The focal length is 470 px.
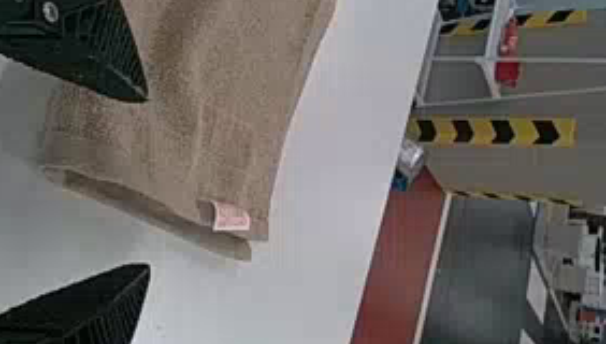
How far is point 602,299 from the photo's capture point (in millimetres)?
12331

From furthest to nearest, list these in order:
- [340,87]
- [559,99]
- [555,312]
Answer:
[555,312], [559,99], [340,87]

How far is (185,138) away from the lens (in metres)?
0.252

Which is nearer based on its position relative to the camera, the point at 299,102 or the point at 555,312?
the point at 299,102

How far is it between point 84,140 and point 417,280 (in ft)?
9.259

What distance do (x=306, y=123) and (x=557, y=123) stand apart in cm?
201.7

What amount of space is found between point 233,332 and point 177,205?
120mm

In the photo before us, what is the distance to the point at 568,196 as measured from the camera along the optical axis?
251.3 centimetres

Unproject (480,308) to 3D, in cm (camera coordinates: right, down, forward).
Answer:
(157.5, 121.4, 406.2)

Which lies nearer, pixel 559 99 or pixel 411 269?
pixel 559 99

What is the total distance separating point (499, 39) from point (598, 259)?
9.255 metres

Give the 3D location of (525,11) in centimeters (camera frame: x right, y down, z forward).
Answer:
(115.2, -83.0, 238.3)

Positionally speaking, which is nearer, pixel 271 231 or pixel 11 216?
pixel 11 216

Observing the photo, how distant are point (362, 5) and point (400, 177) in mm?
1861

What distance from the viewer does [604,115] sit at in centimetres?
193.7

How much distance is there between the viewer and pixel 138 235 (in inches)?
10.02

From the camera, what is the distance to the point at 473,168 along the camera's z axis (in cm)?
255.8

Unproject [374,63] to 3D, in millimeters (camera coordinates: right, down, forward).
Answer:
(72, -109, 467)

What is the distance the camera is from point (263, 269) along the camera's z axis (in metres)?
0.339

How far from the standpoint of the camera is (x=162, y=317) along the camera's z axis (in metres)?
0.268

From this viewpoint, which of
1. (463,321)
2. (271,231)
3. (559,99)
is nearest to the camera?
(271,231)

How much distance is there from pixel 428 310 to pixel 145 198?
9.991 ft

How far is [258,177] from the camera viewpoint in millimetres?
312
